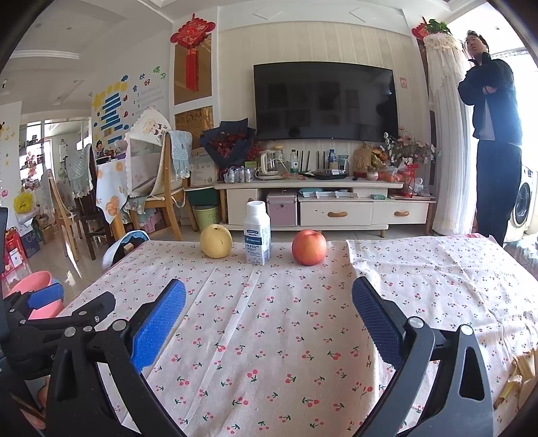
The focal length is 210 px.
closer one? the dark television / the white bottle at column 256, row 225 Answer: the white bottle
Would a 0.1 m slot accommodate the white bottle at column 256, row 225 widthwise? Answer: yes
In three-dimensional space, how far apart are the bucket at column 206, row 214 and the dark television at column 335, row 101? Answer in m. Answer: 1.43 m
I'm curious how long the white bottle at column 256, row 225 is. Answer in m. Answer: 0.14 m
